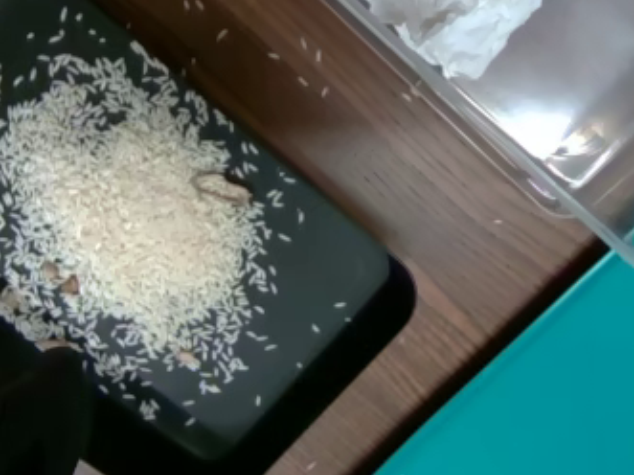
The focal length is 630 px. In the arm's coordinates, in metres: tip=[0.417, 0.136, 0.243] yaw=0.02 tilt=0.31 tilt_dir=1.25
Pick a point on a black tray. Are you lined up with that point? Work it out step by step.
Black tray: at (177, 460)
Going straight down, the gripper lands at: (339, 148)
Gap right in the image ~ -0.096 m
Gap up in the image ~ -0.185 m
Image right, in the arm's axes = (cos(yaw), sin(yaw)) = (cos(0.02), sin(0.02)) = (1.000, 0.020)
Image up, in the arm's axes = (-sin(yaw), cos(yaw)) = (-0.020, 1.000)
Move = gap right * image right + gap up * image up = -0.096 * (1.000, 0.020) + (-0.185) * (-0.020, 1.000) = (-0.092, -0.187) m
Goal = tip + move = (0.417, 0.136) + (-0.092, -0.187) = (0.325, -0.051) m
Length of the move = sqrt((-0.092)**2 + (-0.187)**2) = 0.208 m
Lined up (within 0.02 m)? 0.208 >= 0.02, so no
